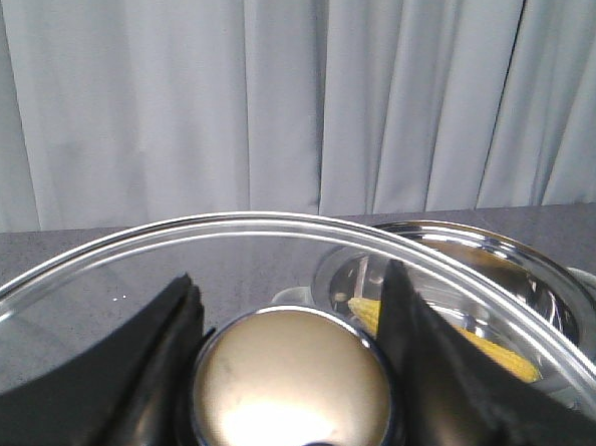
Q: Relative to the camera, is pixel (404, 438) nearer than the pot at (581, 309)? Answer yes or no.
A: yes
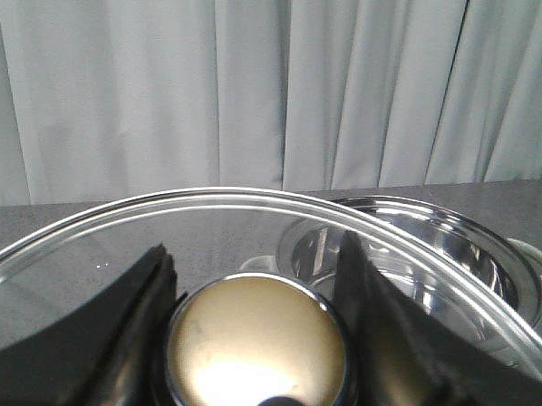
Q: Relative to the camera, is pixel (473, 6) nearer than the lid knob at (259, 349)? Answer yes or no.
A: no
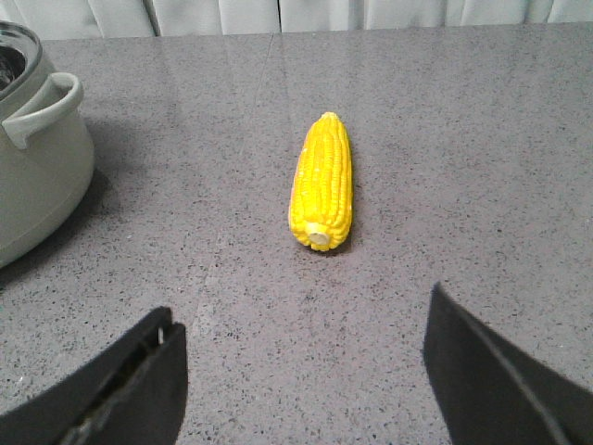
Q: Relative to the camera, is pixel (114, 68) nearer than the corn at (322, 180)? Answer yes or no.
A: no
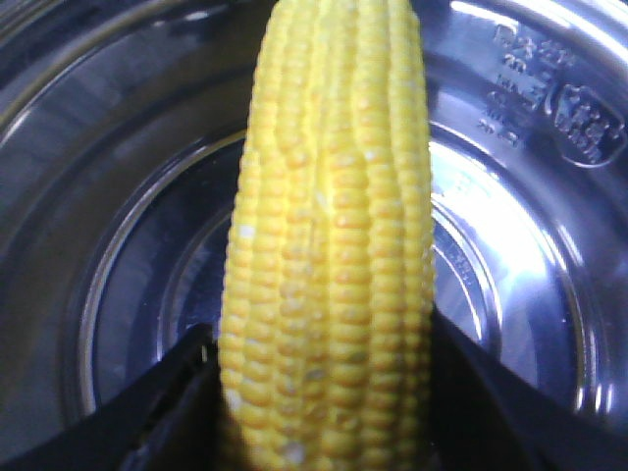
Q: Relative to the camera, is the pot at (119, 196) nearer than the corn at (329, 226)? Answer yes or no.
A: no
